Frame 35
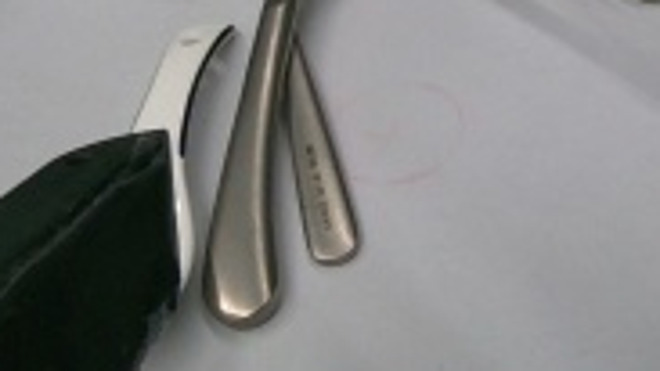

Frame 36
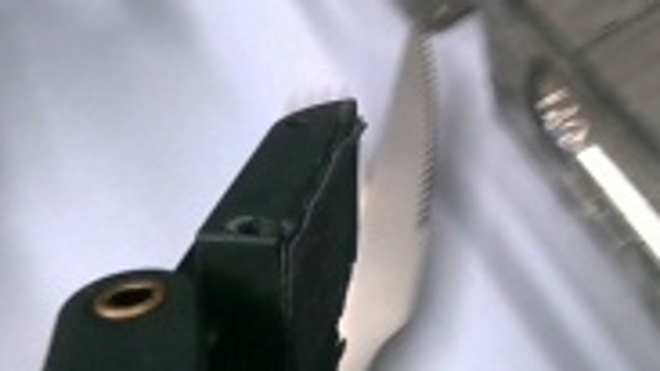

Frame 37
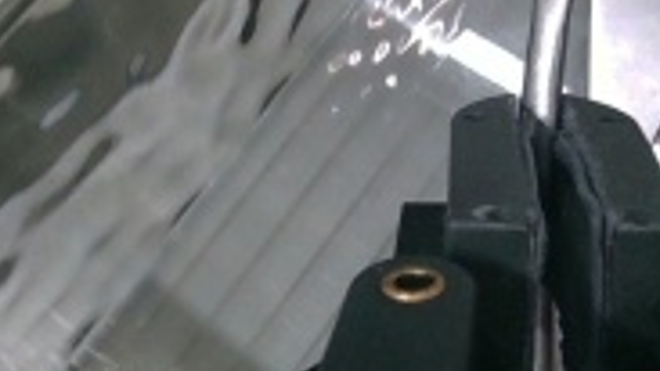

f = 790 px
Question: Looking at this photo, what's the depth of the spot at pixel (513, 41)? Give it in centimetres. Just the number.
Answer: 16

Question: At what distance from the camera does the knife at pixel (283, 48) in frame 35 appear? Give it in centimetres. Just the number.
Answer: 24

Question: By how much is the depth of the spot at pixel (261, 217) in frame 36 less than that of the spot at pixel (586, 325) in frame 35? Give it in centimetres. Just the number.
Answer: 9

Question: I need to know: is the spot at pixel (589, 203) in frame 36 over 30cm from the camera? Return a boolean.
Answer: false

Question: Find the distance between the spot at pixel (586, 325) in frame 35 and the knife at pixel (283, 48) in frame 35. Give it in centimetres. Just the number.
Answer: 12

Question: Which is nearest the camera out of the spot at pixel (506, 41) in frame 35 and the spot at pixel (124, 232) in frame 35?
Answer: spot at pixel (124, 232) in frame 35

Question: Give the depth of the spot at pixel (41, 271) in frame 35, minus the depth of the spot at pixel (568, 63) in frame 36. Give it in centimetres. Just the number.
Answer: -9

